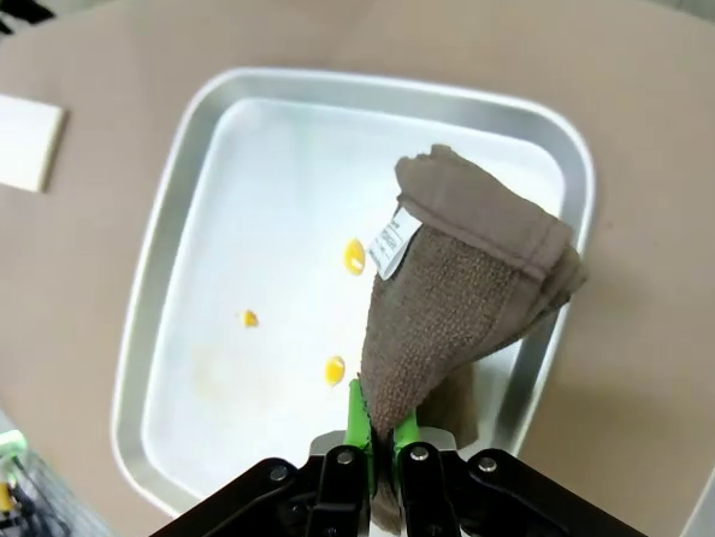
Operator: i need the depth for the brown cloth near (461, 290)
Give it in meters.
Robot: 0.111 meters
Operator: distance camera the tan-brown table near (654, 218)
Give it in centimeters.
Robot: 22.2 centimeters
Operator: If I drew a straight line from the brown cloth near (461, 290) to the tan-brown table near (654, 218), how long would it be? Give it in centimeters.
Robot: 19.0 centimeters
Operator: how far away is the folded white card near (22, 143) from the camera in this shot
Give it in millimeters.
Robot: 418 millimeters
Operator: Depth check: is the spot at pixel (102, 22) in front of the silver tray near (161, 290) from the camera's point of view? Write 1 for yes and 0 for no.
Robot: 0
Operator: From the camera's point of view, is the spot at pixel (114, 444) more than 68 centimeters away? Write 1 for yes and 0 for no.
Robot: 0
